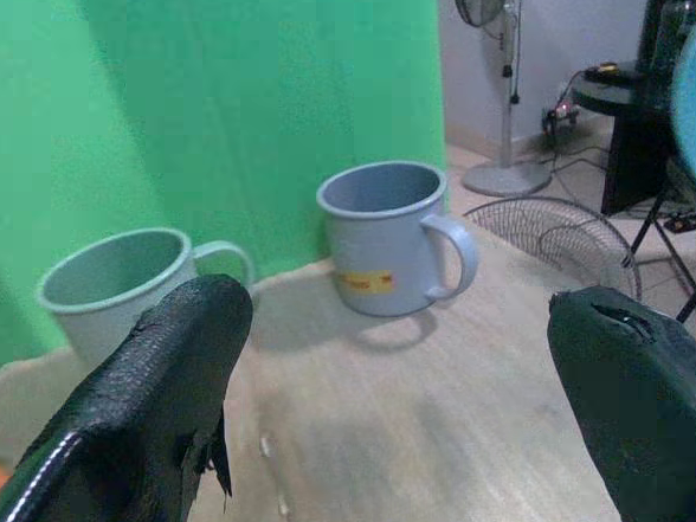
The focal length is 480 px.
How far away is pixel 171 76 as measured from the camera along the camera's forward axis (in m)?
0.301

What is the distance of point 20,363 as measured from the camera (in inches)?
13.33

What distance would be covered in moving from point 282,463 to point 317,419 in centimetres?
3.0

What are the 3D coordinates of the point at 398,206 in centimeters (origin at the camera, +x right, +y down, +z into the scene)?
(3.6, -3.8, 34.4)

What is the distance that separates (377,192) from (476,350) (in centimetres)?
13.2

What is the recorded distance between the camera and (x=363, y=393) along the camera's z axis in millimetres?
267

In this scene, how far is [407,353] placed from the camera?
29.0 cm

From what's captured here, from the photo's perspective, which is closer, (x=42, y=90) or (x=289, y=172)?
(x=42, y=90)

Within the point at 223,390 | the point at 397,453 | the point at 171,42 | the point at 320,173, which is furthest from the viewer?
the point at 320,173

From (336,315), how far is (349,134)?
136mm

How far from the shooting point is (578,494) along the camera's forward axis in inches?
7.80

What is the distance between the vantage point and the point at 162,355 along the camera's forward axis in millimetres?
69

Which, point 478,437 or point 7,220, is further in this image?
point 7,220

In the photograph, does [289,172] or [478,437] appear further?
[289,172]

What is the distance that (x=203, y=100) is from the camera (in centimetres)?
31.4

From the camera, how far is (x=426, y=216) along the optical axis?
0.283 meters

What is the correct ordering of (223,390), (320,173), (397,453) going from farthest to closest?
(320,173), (397,453), (223,390)

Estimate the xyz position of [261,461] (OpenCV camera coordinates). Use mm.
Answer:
(-43, 100, 237)

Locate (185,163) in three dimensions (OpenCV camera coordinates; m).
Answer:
(-0.110, -0.065, 0.326)

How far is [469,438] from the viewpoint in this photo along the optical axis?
23.0 centimetres

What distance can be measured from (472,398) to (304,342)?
0.375ft

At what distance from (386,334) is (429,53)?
21.1 cm
